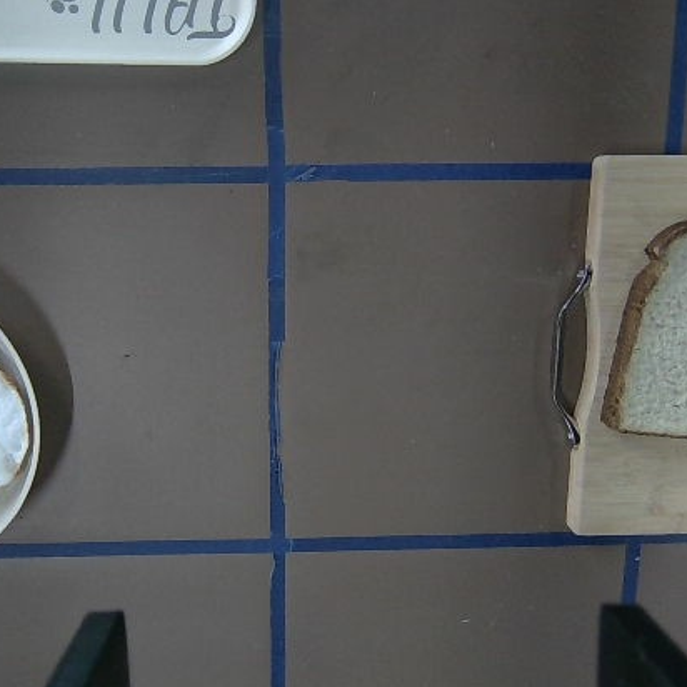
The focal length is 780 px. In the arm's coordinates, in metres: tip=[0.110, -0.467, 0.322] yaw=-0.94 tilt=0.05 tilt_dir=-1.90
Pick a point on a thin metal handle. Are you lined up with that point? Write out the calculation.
Thin metal handle: pixel (584, 277)
Going straight down, the gripper lands at: (304, 357)
Error right in the picture ≈ 0.170 m
Error up in the picture ≈ 0.046 m
Picture right, in the arm's axes = (cos(yaw), sin(yaw)) = (cos(-0.94), sin(-0.94)) = (0.590, -0.808)
Picture up, in the arm's axes = (-sin(yaw), cos(yaw)) = (0.808, 0.590)
Move = error right * picture right + error up * picture up = 0.170 * (0.590, -0.808) + 0.046 * (0.808, 0.590) = (0.137, -0.110) m
Target = tip + move = (0.110, -0.467) + (0.137, -0.110) = (0.247, -0.577) m
Distance to move = sqrt(0.137^2 + (-0.110)^2) = 0.176 m
Lined up (within 0.02 m)? 0.176 >= 0.02, so no
